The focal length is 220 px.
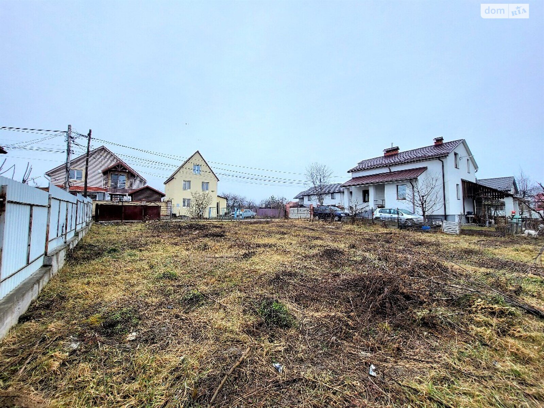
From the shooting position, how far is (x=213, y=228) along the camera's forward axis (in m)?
14.2

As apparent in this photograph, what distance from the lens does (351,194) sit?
25672 millimetres

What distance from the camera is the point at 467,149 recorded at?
69.6 feet

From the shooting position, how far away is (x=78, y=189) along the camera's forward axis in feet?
87.7

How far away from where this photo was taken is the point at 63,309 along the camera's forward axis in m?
2.93

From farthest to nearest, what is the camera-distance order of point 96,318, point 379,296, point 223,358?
point 379,296
point 96,318
point 223,358

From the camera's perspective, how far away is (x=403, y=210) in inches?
708

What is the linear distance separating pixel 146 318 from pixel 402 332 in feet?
10.2

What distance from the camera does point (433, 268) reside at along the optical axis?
4.67 m

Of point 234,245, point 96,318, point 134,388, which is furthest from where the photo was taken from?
point 234,245

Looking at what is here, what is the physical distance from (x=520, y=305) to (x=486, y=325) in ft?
2.58

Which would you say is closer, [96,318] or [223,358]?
[223,358]

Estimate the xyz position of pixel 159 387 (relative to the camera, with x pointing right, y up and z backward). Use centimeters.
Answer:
(-88, -144, -171)

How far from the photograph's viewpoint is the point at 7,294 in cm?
260

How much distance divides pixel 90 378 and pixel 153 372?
0.48 metres

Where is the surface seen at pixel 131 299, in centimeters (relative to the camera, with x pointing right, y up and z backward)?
(-212, -144, -330)

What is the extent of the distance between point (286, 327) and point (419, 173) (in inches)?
841

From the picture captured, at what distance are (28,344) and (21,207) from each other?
1.93 metres

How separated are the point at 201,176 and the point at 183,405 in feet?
110

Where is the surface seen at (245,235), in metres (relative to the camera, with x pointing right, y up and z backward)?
(-1.27, -1.54, -10.70)

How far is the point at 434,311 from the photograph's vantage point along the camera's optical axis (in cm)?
293

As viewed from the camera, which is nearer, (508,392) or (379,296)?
(508,392)

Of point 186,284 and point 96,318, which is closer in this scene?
point 96,318
